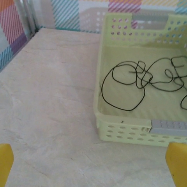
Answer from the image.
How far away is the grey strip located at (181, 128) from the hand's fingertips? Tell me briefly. Something like 11.8 cm.
